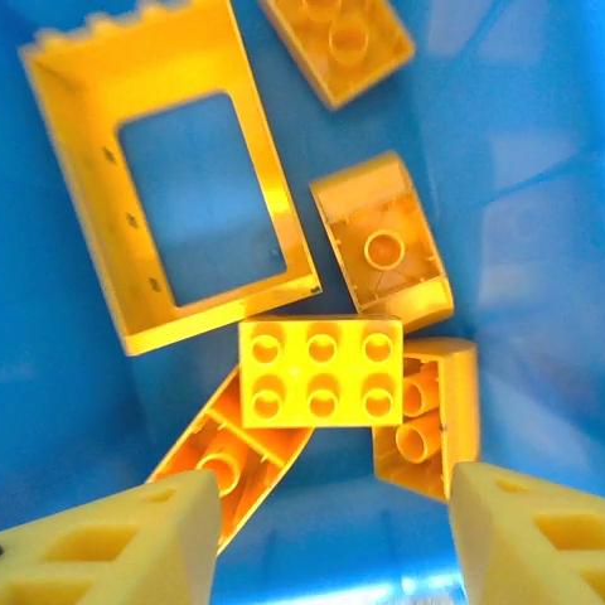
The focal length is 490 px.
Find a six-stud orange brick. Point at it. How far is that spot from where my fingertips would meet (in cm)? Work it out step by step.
Where the fingertips would meet: at (335, 489), depth ≈ 9.3 cm
Six-stud orange brick: at (322, 371), depth ≈ 14.4 cm
Ahead = object depth - fingertip depth = 14.4 - 9.3 = 5.1 cm
Right of the fingertips ≈ -0.3 cm
Down from the fingertips ≈ -1.5 cm
Distance = sqrt(ahead^2 + right^2 + down^2) = sqrt(5.1^2 + (-0.3)^2 + (-1.5)^2) = 5.3 cm
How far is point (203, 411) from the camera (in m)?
0.147
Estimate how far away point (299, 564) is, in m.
0.155
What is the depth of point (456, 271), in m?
0.170
